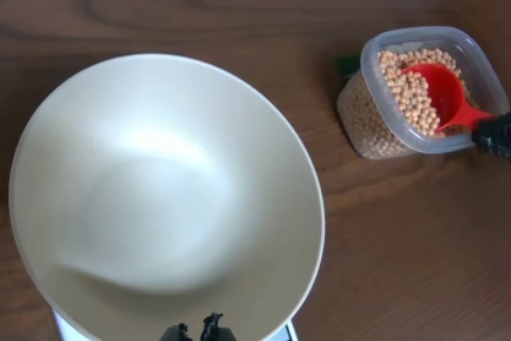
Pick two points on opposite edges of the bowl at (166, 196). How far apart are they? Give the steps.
True size: about 16.6 cm
Opposite edges: (11, 218), (321, 189)
Size in pixels = sqrt((321 - 11)^2 + (218 - 189)^2) = 311 px
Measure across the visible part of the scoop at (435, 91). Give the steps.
True size: about 7.3 cm
Opposite edges: (413, 66), (469, 128)
Size in pixels = sqrt((469 - 413)^2 + (128 - 66)^2) = 84 px
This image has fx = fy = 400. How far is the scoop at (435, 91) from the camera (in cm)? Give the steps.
Depth = focal length * true size / size in pixels = 400 * 7.3 / 84 = 34.8 cm
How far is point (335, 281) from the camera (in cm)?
34.4
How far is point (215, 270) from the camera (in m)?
0.264
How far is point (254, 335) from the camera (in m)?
0.201
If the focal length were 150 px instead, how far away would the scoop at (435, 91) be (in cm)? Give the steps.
Depth = focal length * true size / size in pixels = 150 * 7.3 / 84 = 13.0 cm
